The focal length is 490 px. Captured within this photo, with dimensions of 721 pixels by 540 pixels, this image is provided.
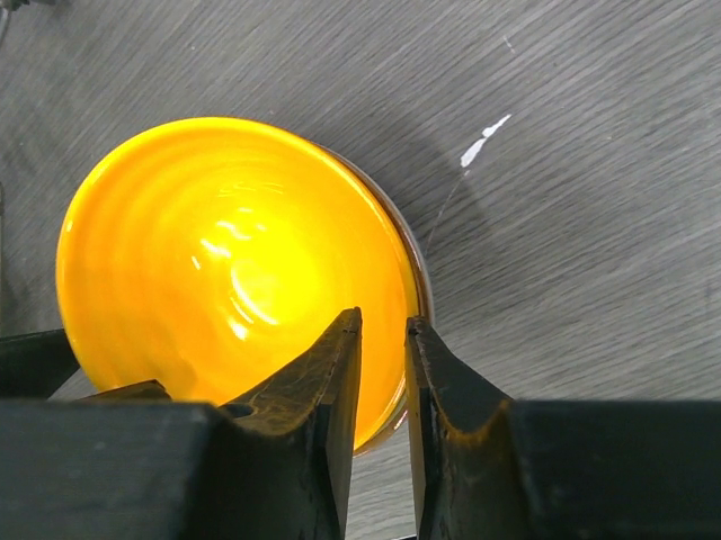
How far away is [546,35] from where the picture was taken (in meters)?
0.175

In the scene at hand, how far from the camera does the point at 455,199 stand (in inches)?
7.97

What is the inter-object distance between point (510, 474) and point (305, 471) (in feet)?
0.106

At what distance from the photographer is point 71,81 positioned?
29.4 cm

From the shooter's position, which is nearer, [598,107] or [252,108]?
[598,107]

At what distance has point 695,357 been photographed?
6.75 inches

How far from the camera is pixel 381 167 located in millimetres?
215

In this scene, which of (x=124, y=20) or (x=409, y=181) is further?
(x=124, y=20)

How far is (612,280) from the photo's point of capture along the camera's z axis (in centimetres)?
18.0

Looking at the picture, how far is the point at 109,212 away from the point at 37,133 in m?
0.192

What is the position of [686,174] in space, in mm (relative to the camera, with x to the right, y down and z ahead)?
(115, -34, 163)

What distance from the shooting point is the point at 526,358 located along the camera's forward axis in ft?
0.657

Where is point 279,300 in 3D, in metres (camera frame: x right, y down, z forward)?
(-0.032, 0.012, 0.198)

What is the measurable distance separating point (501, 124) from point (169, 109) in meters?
0.176

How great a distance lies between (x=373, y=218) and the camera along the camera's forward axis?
14.9cm

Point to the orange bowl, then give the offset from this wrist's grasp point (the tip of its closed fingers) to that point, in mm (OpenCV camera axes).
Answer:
(227, 260), offset (-60, -21, 49)

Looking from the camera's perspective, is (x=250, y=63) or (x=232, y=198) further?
(x=250, y=63)

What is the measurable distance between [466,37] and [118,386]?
0.190 metres
